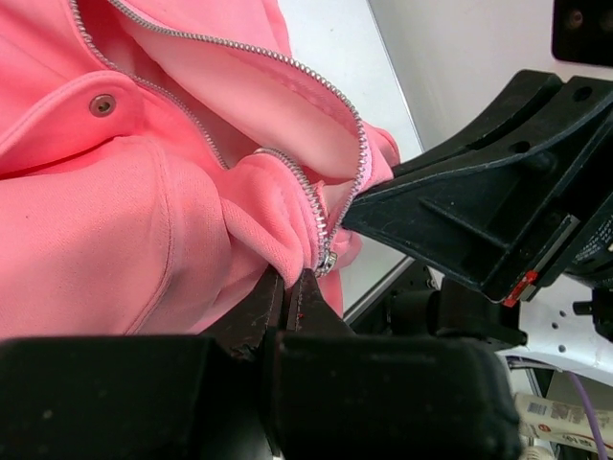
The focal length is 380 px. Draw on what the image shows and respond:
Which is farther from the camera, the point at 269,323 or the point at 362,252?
the point at 362,252

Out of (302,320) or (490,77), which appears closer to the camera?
(302,320)

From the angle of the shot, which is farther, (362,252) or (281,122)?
(362,252)

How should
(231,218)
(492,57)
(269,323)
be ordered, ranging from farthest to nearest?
(492,57) → (231,218) → (269,323)

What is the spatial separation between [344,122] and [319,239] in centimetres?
5.2

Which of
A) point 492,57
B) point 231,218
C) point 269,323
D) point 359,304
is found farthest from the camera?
point 492,57

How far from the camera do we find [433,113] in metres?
0.642

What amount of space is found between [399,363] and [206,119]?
215mm

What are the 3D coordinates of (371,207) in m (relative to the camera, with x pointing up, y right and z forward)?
(0.011, 0.027, 0.160)

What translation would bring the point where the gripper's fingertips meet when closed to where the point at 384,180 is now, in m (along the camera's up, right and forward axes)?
(0.039, 0.040, 0.013)

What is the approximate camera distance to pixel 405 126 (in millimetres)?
576

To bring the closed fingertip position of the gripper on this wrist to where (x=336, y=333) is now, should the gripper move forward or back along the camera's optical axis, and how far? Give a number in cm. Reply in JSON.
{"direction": "back", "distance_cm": 6.6}

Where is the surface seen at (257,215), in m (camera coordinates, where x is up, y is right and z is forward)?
(0.007, -0.019, 0.145)

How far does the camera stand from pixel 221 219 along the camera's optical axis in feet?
0.491

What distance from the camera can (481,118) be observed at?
17.9 centimetres

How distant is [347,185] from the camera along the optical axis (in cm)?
15.8

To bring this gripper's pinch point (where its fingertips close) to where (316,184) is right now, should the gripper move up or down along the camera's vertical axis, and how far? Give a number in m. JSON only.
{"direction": "up", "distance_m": 0.038}

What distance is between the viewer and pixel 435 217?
0.169 meters

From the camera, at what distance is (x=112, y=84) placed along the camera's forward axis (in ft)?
0.596

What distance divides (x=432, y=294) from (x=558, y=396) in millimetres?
496

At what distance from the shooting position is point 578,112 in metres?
0.153

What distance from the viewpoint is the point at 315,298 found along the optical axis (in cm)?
10.8

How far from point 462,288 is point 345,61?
12.88 inches

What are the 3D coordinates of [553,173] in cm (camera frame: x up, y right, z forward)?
(2.6, 10.8, 16.3)

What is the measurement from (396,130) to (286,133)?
0.426m

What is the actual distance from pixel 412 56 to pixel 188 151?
1.755ft

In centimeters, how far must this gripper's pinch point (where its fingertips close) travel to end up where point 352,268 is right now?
30.3
